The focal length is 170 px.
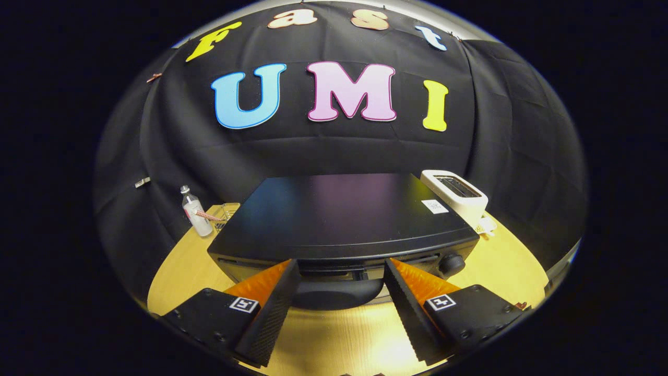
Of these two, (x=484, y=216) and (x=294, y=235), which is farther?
(x=484, y=216)

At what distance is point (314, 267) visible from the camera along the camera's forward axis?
5.37 inches

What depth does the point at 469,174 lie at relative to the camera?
2.673 ft

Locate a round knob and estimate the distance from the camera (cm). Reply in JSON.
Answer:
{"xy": [452, 263], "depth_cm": 15.2}

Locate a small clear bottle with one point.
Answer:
(192, 209)

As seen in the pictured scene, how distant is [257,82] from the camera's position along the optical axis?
44.6cm

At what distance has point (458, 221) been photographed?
0.560 feet

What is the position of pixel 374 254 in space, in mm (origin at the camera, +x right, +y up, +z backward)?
(31, -59, -138)

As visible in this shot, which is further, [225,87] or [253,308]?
[225,87]

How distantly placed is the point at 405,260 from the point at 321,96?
2.086 feet

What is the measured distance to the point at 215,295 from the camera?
61 mm

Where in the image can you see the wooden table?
(501,266)

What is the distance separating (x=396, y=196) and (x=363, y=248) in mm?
116

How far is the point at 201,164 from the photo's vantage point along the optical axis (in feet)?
1.707

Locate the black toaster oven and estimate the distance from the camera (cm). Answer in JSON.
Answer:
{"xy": [344, 214], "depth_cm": 19.4}

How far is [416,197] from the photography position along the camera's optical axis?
228 millimetres

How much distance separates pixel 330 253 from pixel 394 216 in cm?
8.8

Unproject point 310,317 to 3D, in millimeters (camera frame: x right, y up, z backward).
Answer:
(-49, -240, -215)

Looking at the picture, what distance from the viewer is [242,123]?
516mm

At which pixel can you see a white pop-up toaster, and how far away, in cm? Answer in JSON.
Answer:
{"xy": [459, 196], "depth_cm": 29.5}

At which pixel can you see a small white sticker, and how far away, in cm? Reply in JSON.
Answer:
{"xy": [433, 207], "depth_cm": 20.1}

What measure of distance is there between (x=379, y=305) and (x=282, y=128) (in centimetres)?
66.7
